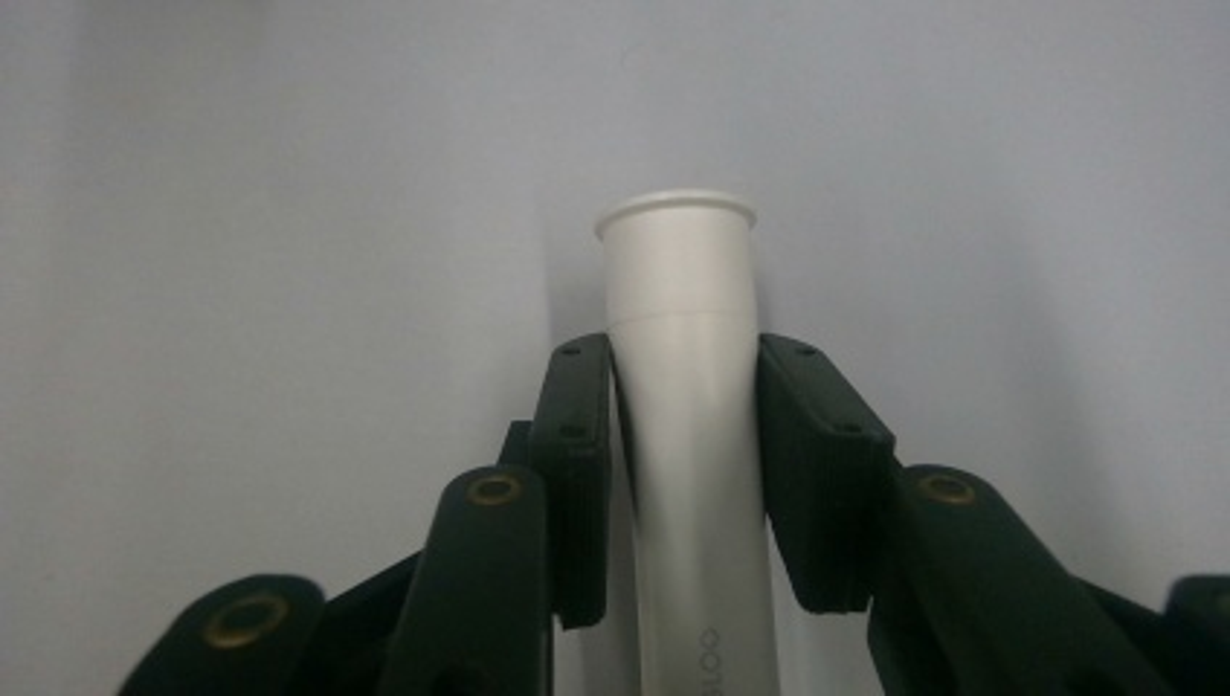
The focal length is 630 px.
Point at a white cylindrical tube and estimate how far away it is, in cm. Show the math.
Pixel: (680, 288)
Opposite edges: (627, 448), (755, 441)
Span in the image = √((755 − 627)² + (448 − 441)²) = 128 px
True span ≈ 1.6 cm
Distance = focal length × true span ÷ span in the image = 630 × 1.6 ÷ 128 = 7.9 cm
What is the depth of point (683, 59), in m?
0.142
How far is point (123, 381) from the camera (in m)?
0.117
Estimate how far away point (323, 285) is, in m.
0.124
